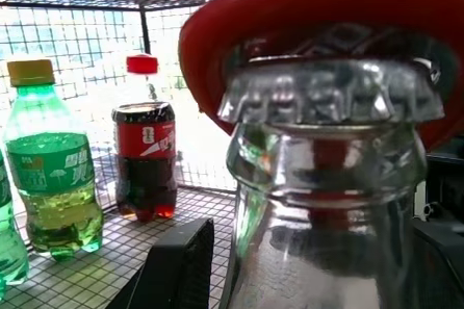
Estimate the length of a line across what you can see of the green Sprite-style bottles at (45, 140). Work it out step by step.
Real span ≈ 15.7 cm
Endpoints: (29, 61), (69, 255)
Span in the image = sqrt((69 - 29)^2 + (255 - 61)^2) = 198 px
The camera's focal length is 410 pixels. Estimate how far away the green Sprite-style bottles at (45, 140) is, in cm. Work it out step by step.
Distance from the camera = focal length * real span / span in the image = 410 * 15.7 / 198 = 32.5 cm
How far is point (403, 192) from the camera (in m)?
0.072
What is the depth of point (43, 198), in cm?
31.7
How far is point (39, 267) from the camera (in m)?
0.338
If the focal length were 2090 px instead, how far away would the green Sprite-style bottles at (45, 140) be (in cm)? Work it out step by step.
Distance from the camera = focal length * real span / span in the image = 2090 * 15.7 / 198 = 165.7 cm
